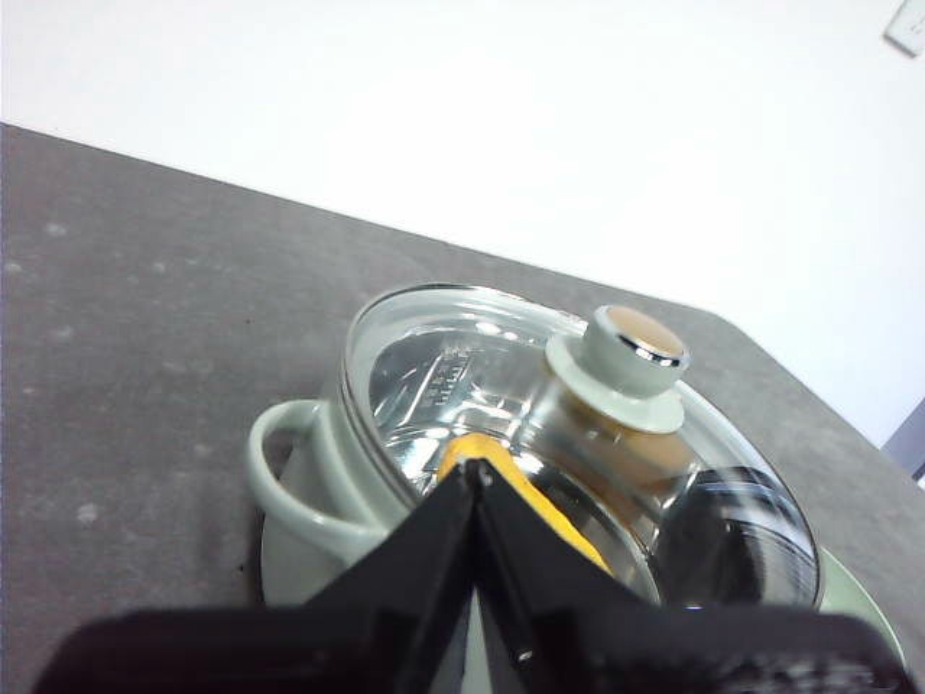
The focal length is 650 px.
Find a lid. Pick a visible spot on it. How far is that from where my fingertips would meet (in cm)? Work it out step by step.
Where the fingertips would meet: at (472, 480), depth ≈ 13.3 cm
Lid: at (688, 513), depth ≈ 36.3 cm
Forward = object depth - fingertip depth = 36.3 - 13.3 = 23.0 cm
Right of the fingertips ≈ 11.9 cm
Down from the fingertips ≈ 6.5 cm
Distance = √(forward² + right² + down²) = √(23.0² + 11.9² + 6.5²) = 26.7 cm
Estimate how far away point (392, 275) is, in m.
0.712
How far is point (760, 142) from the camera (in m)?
1.002
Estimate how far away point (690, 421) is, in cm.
37.8
